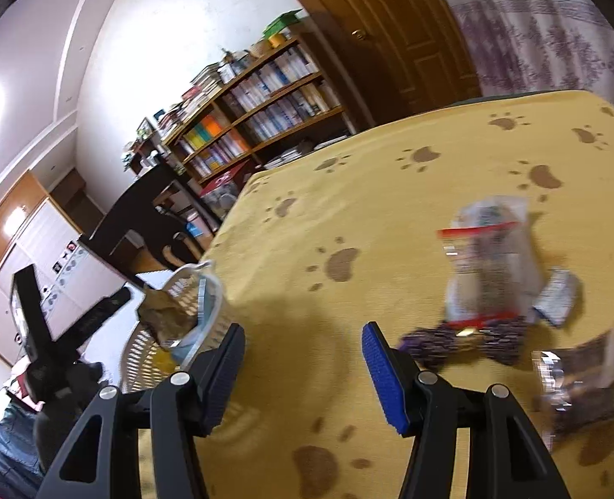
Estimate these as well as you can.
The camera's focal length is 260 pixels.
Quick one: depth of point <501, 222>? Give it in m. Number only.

0.152

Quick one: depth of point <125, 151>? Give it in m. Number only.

2.497

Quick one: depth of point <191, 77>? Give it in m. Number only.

1.661

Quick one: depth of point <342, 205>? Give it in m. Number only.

0.328

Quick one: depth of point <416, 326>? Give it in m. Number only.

0.177

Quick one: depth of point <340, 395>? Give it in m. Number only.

0.171

